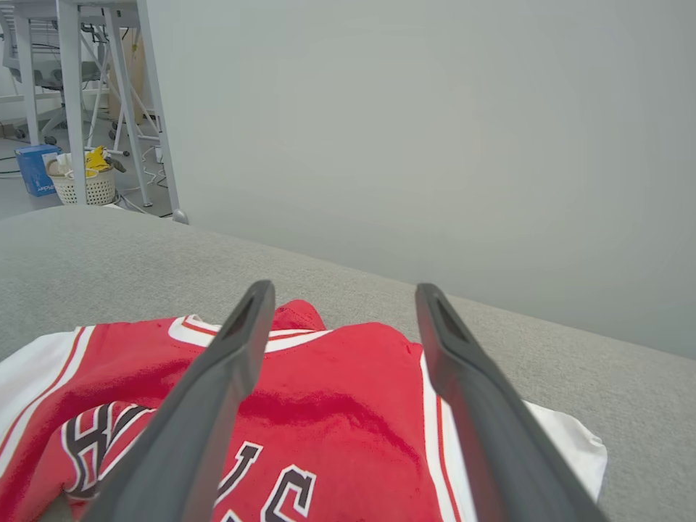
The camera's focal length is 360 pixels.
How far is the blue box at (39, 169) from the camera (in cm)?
158.0
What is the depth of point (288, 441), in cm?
20.4
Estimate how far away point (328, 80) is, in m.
0.562
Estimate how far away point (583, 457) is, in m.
0.226
